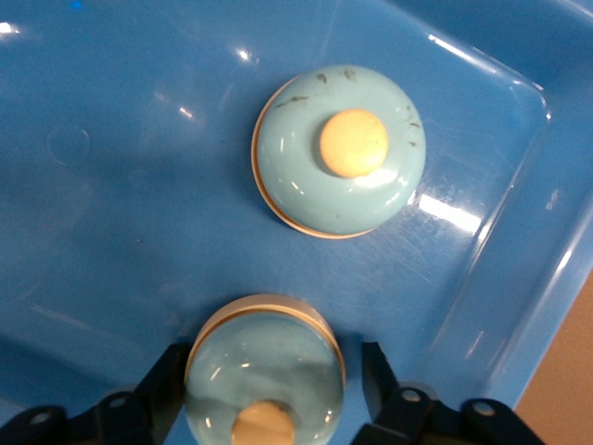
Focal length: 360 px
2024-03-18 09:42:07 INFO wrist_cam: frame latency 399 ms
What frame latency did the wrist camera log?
399 ms

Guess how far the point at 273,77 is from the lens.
143 millimeters.

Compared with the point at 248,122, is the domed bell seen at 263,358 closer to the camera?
Yes.

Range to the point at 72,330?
147 millimeters.

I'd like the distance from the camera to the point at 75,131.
140 millimeters.

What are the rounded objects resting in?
a blue plastic tray

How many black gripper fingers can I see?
two

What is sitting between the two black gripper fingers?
a pale-blue dome with a yellowish knob

